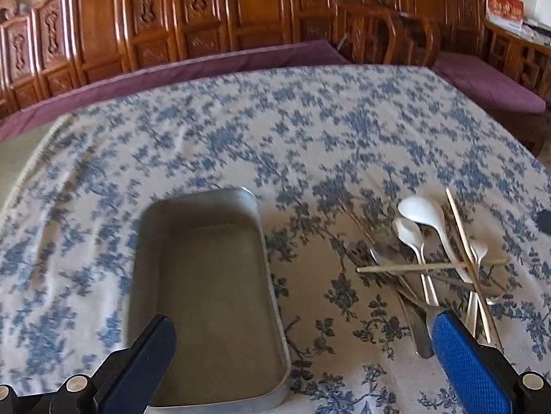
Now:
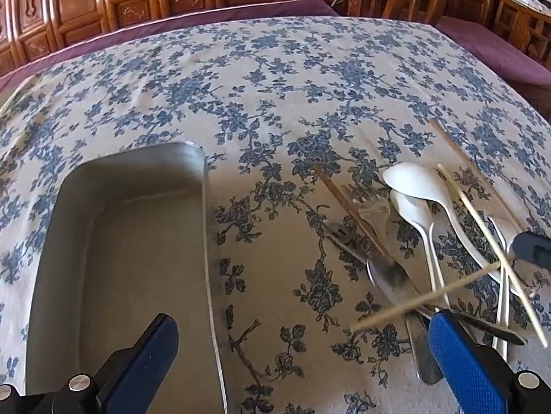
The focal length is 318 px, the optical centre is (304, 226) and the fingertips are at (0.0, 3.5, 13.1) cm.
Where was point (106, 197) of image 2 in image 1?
[170, 228]
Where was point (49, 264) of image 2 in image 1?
[136, 278]
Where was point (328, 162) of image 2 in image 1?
[344, 200]
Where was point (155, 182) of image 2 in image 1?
[212, 217]
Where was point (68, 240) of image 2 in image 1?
[146, 261]
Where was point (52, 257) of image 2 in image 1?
[138, 273]
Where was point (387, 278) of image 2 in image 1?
[392, 284]
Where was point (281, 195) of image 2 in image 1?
[310, 227]
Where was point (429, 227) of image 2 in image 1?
[420, 247]
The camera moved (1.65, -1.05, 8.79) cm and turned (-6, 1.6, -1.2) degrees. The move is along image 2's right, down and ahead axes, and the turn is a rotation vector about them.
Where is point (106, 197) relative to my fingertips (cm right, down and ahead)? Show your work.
Match in image 1: (170, 228)
Lens distortion: too large to triangulate
Depth ≈ 23.8 cm
Right of the camera ≈ -17.3 cm
Down from the camera ≈ -2.5 cm
From the fingertips = (right, down, depth) - fingertips = (-17.3, -2.5, 23.8) - (0.0, 3.5, 13.1) = (-17.3, -6.0, 10.7) cm
Between the fingers? no
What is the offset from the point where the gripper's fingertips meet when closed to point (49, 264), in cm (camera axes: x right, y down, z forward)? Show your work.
Match in image 1: (136, 278)
Lens distortion: too large to triangulate
Depth ≈ 16.3 cm
Right of the camera ≈ -17.3 cm
Down from the camera ≈ 2.6 cm
From the fingertips = (right, down, depth) - fingertips = (-17.3, 2.6, 16.3) - (0.0, 3.5, 13.1) = (-17.3, -0.9, 3.2) cm
Between the fingers? no
